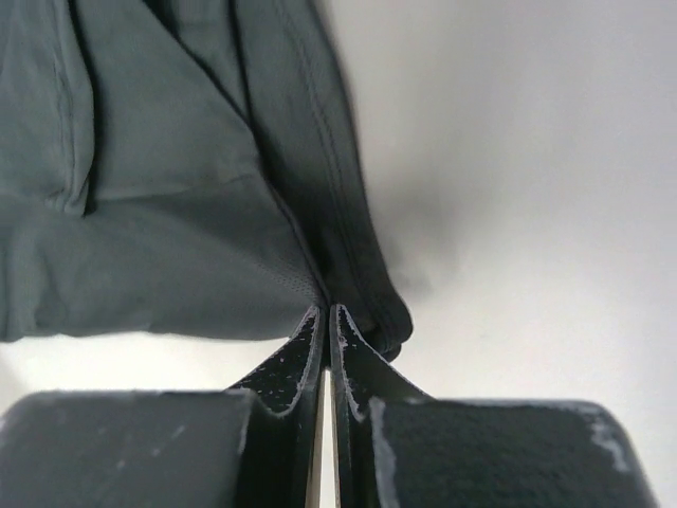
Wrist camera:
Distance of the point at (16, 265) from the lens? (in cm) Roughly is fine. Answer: It's about 25 cm away.
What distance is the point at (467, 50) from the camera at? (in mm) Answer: The depth is 130 mm.
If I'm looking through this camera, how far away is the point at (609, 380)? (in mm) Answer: About 166 mm.
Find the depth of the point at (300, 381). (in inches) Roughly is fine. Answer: Its depth is about 3 in.
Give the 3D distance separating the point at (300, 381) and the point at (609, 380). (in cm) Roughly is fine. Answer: Approximately 15 cm.
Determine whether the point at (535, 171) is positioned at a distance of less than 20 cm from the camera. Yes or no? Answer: yes
